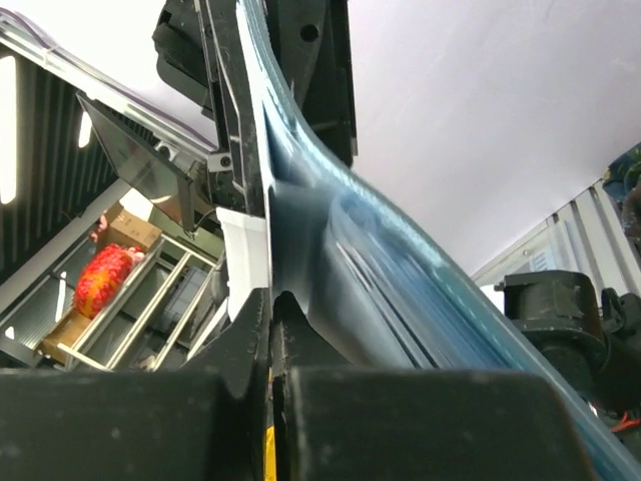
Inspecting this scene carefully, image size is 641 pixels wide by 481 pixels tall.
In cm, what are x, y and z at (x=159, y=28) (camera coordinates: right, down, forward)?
(-10.3, -13.6, 27.0)

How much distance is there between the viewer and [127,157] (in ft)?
2.263

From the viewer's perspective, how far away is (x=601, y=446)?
0.068m

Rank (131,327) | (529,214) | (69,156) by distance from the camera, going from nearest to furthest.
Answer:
(529,214), (69,156), (131,327)

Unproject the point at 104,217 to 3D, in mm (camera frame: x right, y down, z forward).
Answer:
(-2137, -224, 4101)

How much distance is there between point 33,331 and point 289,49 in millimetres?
4266

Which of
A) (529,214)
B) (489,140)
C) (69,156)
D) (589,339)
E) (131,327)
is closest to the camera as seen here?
(589,339)

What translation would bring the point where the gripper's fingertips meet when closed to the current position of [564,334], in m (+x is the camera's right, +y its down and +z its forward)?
(0.208, 0.054, 0.209)

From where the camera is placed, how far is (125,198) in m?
4.290

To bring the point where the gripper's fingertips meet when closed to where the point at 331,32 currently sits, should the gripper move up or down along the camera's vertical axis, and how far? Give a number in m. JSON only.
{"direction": "up", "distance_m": 0.112}

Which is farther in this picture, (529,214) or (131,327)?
(131,327)

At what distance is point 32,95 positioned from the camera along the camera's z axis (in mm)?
2826

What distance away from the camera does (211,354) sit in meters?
0.087

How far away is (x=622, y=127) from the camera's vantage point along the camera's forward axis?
1.916 ft

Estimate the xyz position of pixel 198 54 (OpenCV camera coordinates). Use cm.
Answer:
(-7.9, -12.1, 27.6)

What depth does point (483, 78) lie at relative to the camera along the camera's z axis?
57.9 cm

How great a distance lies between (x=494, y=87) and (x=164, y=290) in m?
3.980

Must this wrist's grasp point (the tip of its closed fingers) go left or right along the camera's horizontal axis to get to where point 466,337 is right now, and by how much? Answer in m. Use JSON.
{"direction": "right", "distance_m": 0.045}

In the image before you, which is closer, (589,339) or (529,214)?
(589,339)

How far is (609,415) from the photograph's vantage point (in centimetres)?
41.3

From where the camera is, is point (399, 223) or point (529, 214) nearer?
point (399, 223)

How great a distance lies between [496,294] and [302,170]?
37.4 cm

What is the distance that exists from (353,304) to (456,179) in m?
0.615

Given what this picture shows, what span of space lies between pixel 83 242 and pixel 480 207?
425.5cm

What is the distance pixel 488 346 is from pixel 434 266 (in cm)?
1.8

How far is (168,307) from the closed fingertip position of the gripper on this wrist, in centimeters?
425.8

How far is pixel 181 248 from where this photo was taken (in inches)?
172.02
